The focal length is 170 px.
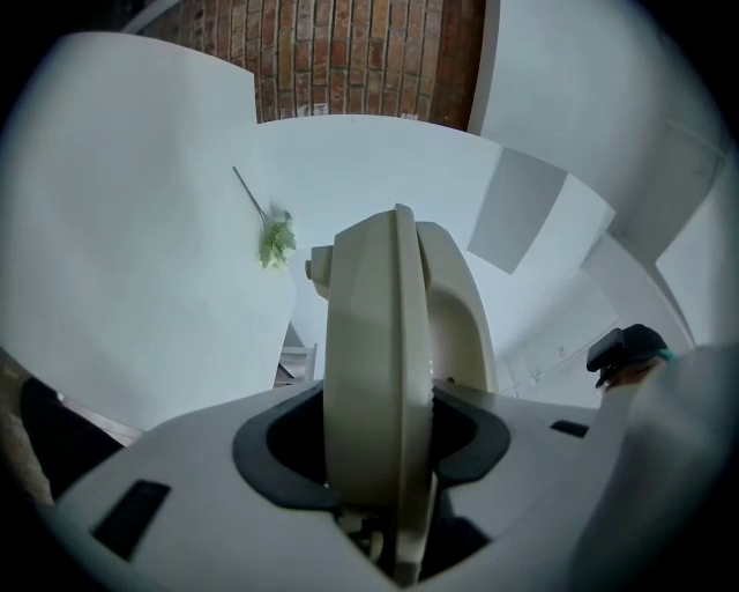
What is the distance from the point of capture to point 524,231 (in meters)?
0.421

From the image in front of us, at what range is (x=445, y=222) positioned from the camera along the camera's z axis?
527 millimetres

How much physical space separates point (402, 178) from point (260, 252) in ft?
1.430

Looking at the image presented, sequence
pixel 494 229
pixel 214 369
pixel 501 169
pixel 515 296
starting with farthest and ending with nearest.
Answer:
pixel 515 296 → pixel 494 229 → pixel 501 169 → pixel 214 369

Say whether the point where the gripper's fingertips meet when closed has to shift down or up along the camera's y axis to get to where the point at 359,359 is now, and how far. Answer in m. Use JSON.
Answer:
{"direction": "up", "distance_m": 0.022}

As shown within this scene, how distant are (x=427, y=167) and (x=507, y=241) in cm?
35.4

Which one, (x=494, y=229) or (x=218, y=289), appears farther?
(x=494, y=229)

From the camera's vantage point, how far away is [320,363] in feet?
3.884

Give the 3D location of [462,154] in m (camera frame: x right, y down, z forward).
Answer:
(0.258, -0.392, 0.368)

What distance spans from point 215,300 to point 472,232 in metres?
0.755

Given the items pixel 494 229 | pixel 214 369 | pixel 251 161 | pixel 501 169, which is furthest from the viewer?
pixel 494 229

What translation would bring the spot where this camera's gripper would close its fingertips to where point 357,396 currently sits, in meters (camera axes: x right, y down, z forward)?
(-0.014, -0.005, -0.034)

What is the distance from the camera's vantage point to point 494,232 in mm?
496

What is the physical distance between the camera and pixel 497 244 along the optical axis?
509 millimetres

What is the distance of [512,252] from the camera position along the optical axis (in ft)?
1.583

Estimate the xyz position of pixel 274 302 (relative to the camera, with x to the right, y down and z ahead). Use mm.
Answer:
(-299, 21, 511)

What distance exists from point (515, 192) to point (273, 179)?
0.706 meters

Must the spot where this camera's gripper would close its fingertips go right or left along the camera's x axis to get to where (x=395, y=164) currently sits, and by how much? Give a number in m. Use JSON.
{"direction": "right", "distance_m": 0.063}

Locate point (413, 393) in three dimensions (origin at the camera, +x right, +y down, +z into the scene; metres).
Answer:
(0.021, 0.045, 0.073)

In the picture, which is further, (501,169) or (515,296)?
(515,296)

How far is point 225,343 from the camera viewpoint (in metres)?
0.279

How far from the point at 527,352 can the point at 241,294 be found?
2.454m

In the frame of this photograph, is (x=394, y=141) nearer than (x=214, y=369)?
No

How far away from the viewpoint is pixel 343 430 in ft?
0.234

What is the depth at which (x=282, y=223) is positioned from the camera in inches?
17.90

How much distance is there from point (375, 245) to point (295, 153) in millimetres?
468

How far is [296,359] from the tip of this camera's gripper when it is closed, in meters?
2.004
